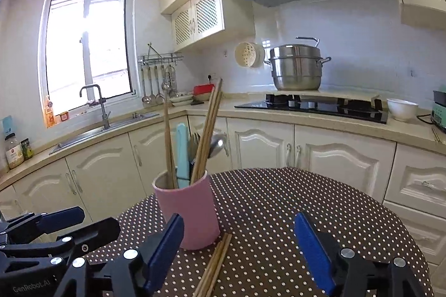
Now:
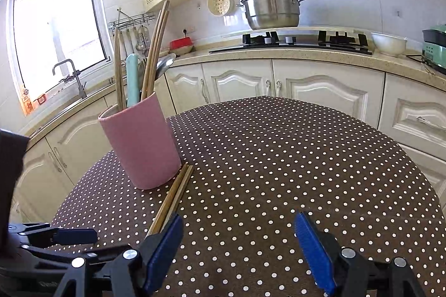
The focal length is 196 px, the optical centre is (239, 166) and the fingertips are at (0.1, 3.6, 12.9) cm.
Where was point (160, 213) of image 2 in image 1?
[207, 275]
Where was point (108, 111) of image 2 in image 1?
[160, 177]
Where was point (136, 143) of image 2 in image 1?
[189, 215]
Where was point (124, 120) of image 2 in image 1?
[180, 195]
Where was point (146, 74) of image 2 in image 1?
[199, 152]
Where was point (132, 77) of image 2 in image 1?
[184, 150]
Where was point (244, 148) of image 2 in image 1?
[271, 219]
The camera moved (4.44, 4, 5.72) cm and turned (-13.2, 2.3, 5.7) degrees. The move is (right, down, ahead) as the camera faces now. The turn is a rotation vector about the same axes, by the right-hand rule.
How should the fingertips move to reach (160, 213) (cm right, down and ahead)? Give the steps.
In image 1: (207, 275)
Lens distortion: large, but it has little effect on this depth
Corrected for the turn = (207, 275) rotated by (13.2, -2.3, -5.7) degrees = (210, 225)
Shift in x = 210 - 160 = 50 px
Pixels from centre = 210 - 239 = -29 px
Depth = (focal length * move right - pixels from centre * move ahead) / shift = (196 * 4.44 - (-29) * 5.72) / 50 = (870.24 - (-165.88)) / 50 = 1036.12 / 50 = 20.7 cm
Right of the camera: about -9.1 cm
Down from the camera: about 5.4 cm
Offset = (right, down, depth) - fingertips = (-9.1, 5.4, 20.7) - (0.1, 3.6, 12.9) = (-9.2, 1.8, 7.8) cm
Between the fingers? no
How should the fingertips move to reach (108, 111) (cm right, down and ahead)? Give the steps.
In image 1: (160, 177)
Lens distortion: too large to triangulate
Depth: about 20.9 cm
Right of the camera: about -17.2 cm
Down from the camera: about -7.3 cm
Offset = (right, down, depth) - fingertips = (-17.2, -7.3, 20.9) - (0.1, 3.6, 12.9) = (-17.3, -10.9, 8.0) cm
Between the fingers? no
